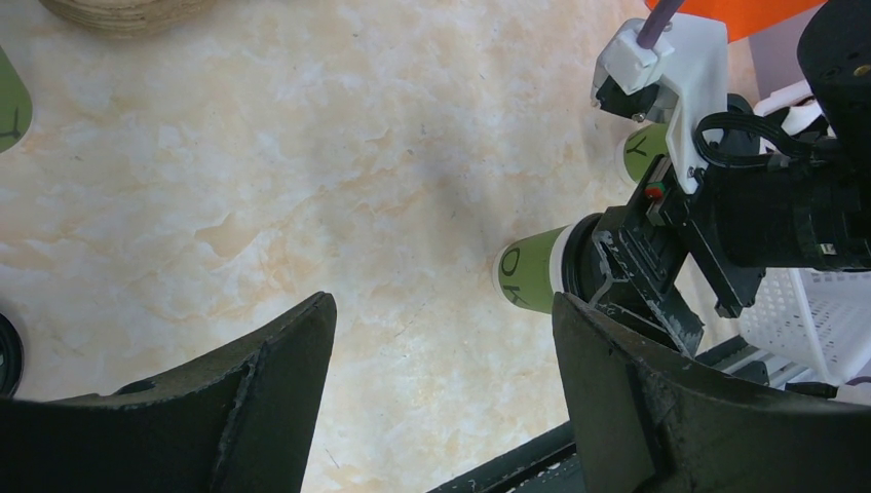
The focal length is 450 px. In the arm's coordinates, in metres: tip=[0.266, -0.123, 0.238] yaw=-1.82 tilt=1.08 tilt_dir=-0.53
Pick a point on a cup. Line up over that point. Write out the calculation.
Cup: at (528, 278)
Where the gripper would land: (312, 308)
Offset right in the image ≈ 0.163 m
Offset up in the image ≈ 0.025 m
Image right, in the arm's axes = (cos(yaw), sin(yaw)) = (cos(-1.82), sin(-1.82)) = (-0.247, -0.969)
Image up, in the arm's axes = (-sin(yaw), cos(yaw)) = (0.969, -0.247)
Move = offset right × image right + offset up × image up = 0.163 × (-0.247, -0.969) + 0.025 × (0.969, -0.247) = (-0.016, -0.164) m
Target = tip + move = (0.266, -0.123) + (-0.016, -0.164) = (0.250, -0.287) m
Length of the move = √((-0.016)² + (-0.164)²) = 0.165 m
Lined up already (within 0.02 m)? 0.165 ≥ 0.02, so no
